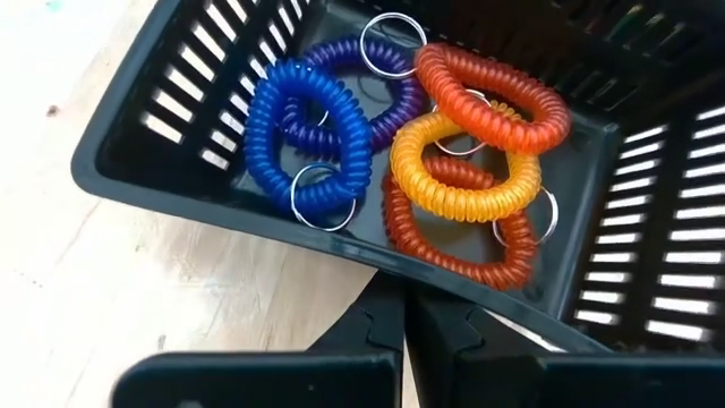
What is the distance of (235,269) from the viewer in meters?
0.13

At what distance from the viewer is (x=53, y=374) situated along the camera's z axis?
110 millimetres

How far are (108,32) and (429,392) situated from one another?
18.3 cm

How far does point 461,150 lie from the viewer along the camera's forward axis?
0.16 m

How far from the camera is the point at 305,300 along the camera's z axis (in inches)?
5.31

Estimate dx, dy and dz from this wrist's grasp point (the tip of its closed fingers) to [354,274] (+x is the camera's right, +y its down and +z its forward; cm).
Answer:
(-1.5, 0.7, 3.3)

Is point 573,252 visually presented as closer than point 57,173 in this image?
No

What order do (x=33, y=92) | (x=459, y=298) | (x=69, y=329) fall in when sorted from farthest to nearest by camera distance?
(x=33, y=92)
(x=69, y=329)
(x=459, y=298)

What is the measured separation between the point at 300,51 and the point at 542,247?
139 mm

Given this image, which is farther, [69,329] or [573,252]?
[573,252]

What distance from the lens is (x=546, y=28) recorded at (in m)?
0.14

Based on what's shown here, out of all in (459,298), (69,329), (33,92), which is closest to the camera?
(459,298)

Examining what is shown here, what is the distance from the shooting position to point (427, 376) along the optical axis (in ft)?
0.25

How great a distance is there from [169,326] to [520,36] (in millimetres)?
173

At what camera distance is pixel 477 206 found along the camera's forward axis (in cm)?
12.9

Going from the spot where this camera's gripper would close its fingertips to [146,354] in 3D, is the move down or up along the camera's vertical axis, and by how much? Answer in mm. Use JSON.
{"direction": "down", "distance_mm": 28}

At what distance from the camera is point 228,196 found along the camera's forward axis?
0.14 meters

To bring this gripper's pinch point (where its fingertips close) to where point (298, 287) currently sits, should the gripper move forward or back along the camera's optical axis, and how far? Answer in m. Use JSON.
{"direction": "forward", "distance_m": 0.026}

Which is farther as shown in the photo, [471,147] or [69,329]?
[471,147]

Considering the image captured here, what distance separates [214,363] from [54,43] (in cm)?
17.6

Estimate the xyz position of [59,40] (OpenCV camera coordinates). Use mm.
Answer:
(-124, -68, 147)

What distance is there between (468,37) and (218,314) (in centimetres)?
15.0

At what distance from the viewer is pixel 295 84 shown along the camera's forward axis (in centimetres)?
13.8

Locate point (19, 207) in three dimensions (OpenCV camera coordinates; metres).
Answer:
(-0.117, 0.000, 0.123)

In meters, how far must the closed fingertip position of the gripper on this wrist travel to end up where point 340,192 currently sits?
0.04

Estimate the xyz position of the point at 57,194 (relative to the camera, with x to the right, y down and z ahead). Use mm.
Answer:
(-108, -5, 127)

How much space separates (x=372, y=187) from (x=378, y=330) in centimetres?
9.4
